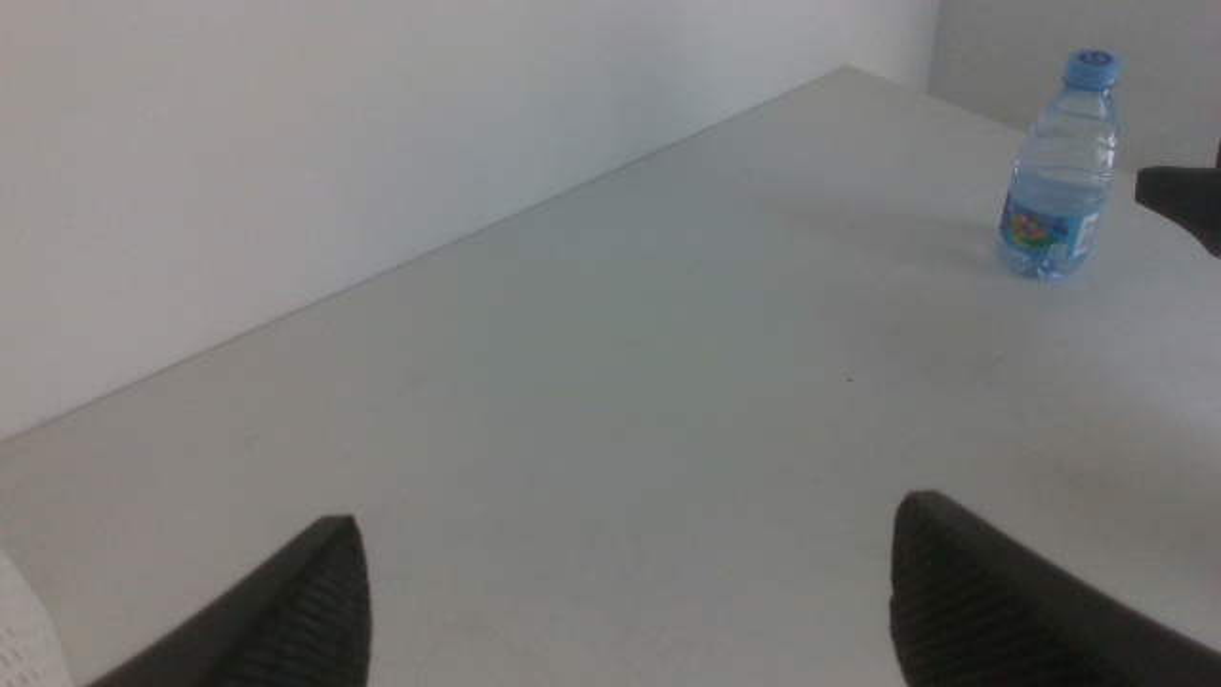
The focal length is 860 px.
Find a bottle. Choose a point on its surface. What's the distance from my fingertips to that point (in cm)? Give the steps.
Where the fingertips would meet: at (639, 567), depth ≈ 11.9 cm
Bottle: at (1061, 170), depth ≈ 58.9 cm
Ahead = object depth - fingertip depth = 58.9 - 11.9 = 47.0 cm
Right of the fingertips ≈ 30.1 cm
Down from the fingertips ≈ -14.8 cm
Straight-line distance = √(ahead² + right² + down²) = √(47.0² + 30.1² + (-14.8)²) = 57.7 cm
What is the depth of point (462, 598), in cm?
49.3
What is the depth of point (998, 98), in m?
1.022
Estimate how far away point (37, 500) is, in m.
0.587
